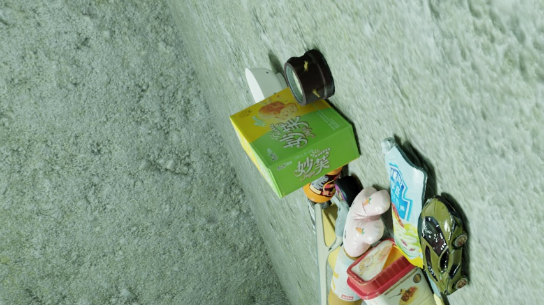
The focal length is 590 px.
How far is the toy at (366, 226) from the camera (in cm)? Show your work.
Endpoints: (373, 186), (357, 257)
True size ≈ 11.8 cm
Apparent size = √((373 - 357)² + (257 - 186)²) = 73 px
Depth = focal length · true size / apparent size = 590 · 11.8 / 73 = 95.4 cm
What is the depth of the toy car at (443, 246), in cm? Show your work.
Endpoints: (437, 195), (452, 293)
True size ≈ 12.9 cm
Apparent size = √((452 - 437)² + (293 - 195)²) = 99 px
Depth = focal length · true size / apparent size = 590 · 12.9 / 99 = 76.9 cm
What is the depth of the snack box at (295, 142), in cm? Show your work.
Endpoints: (258, 170), (351, 123)
True size ≈ 18.1 cm
Apparent size = √((351 - 258)² + (170 - 123)²) = 104 px
Depth = focal length · true size / apparent size = 590 · 18.1 / 104 = 102.7 cm
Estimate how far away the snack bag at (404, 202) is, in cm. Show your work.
Endpoints: (394, 138), (411, 263)
True size ≈ 17.8 cm
Apparent size = √((411 - 394)² + (263 - 138)²) = 126 px
Depth = focal length · true size / apparent size = 590 · 17.8 / 126 = 83.3 cm
